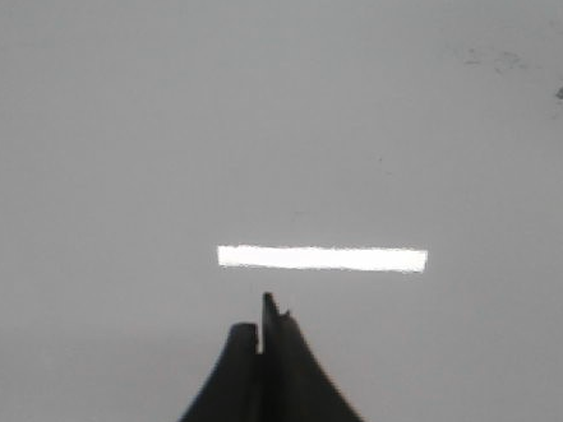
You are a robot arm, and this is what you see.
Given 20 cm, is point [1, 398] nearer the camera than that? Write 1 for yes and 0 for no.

0

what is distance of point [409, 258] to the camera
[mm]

330 mm

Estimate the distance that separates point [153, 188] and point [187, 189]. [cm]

1.8 cm

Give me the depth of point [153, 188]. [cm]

33.5 cm

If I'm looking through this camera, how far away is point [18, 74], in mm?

337 mm

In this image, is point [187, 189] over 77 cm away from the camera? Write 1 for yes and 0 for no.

0

